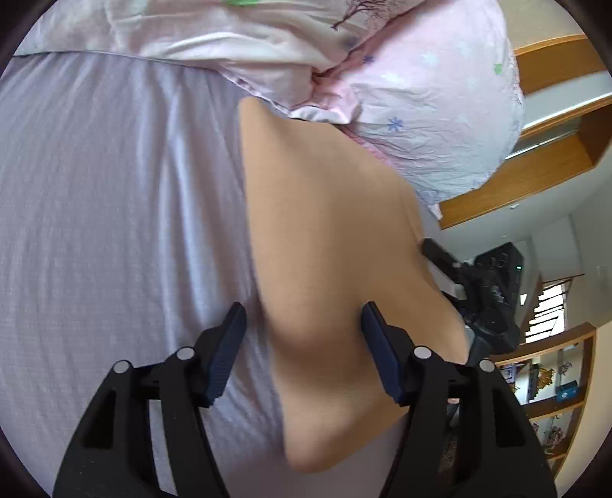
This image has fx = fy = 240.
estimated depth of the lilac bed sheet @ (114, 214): 8.4 centimetres
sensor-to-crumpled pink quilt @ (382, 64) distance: 20.8 centimetres
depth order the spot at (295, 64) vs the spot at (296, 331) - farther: the spot at (295, 64)
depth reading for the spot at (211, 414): 8.8 centimetres
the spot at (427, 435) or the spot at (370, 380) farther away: the spot at (370, 380)
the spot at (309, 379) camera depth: 11.1 centimetres
